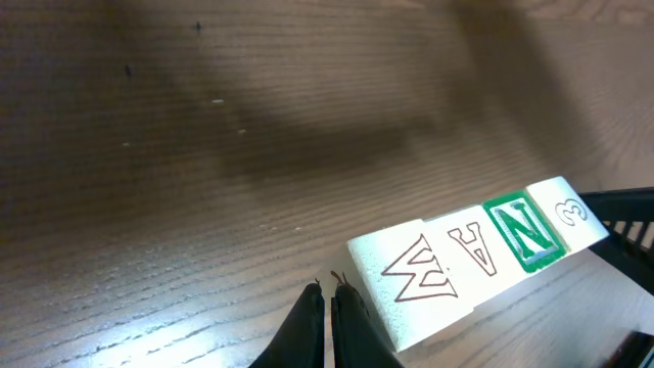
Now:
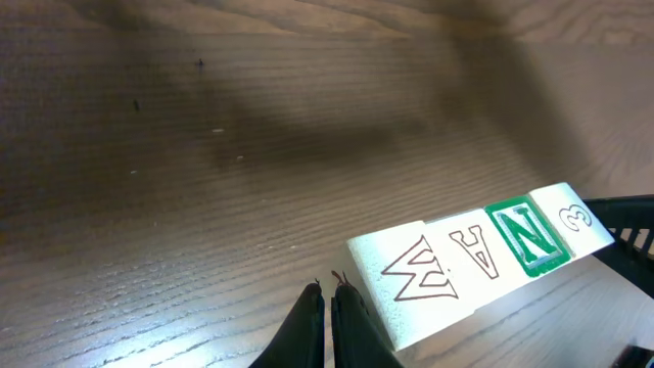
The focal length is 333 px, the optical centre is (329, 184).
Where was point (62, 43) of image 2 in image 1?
out of view
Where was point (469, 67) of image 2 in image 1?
[481, 43]
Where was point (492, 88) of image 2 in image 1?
[504, 65]
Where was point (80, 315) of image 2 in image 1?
[69, 299]
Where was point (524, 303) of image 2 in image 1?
[532, 289]
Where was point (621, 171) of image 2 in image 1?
[630, 155]
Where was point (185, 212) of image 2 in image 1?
[183, 189]
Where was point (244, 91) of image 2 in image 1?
[246, 59]
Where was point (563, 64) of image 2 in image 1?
[576, 43]
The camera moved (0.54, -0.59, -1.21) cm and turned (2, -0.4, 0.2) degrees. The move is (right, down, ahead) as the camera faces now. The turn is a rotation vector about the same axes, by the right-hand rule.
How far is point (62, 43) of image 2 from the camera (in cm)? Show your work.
In image 1: out of view, so can't triangulate
Depth by eye ≈ 14.0 cm
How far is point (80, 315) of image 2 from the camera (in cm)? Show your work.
In image 1: (69, 299)
Lens distortion: small
Corrected for the turn = (69, 299) rotated by (-2, 0.4, -0.2) degrees = (70, 312)
Disparity in x = 70 - 80 = -10 px
Pixels from centre = 70 - 329 = -259 px
Depth = (focal length × move right - pixels from centre × move ahead) / disparity = (333 × 0.54 - (-259) × (-1.21)) / (-10) = (179.82 - 313.39) / (-10) = -133.57 / (-10) = 13.4 cm
